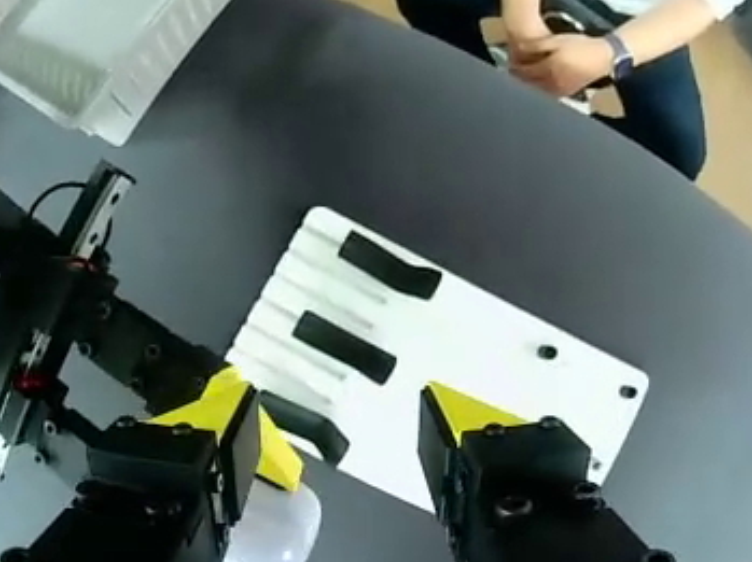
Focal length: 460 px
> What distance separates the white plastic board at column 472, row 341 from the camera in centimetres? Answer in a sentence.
It's 30.4 centimeters away.
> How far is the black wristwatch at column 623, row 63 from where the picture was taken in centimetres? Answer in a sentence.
It's about 55.8 centimeters away.
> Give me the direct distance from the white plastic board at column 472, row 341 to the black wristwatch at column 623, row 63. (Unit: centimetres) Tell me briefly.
Approximately 51.7 centimeters.
